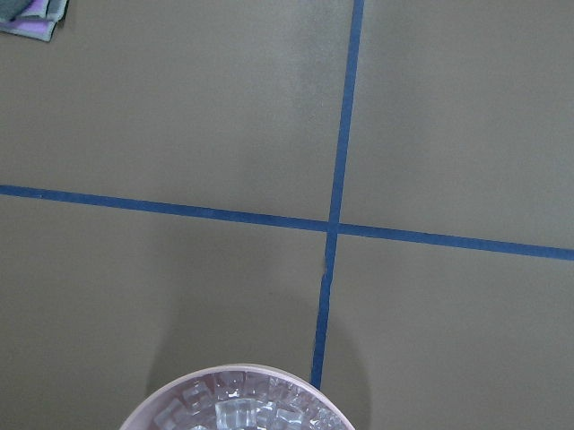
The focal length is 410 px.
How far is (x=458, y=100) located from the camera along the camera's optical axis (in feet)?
1.310

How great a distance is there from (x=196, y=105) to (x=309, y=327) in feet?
0.794

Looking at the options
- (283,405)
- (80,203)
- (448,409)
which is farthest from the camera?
(80,203)

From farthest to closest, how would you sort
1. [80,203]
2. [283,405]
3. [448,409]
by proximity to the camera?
[80,203], [448,409], [283,405]

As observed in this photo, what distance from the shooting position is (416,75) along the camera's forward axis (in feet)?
1.324

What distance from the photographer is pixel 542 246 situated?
0.384 metres

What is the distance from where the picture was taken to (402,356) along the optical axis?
0.381 metres

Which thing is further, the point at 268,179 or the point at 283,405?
the point at 268,179

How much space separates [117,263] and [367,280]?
240 millimetres

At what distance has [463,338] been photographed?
380 mm

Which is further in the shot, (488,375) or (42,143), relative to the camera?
(42,143)

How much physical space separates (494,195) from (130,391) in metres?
0.388

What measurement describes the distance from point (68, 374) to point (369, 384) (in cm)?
28.2

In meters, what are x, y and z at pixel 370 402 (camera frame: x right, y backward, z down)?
(0.075, -0.378, 0.173)

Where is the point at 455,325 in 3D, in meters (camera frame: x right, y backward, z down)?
(0.154, -0.381, 0.103)

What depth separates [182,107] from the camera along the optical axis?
1.351 feet

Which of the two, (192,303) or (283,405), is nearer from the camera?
(283,405)

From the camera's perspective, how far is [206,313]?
1.285 ft

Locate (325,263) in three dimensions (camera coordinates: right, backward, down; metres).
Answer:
(0.035, -0.391, 0.047)

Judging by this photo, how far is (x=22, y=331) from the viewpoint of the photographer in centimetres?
39.7

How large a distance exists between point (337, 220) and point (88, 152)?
10.04 inches

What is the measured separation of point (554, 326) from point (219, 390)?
30.4cm

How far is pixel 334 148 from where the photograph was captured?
401mm
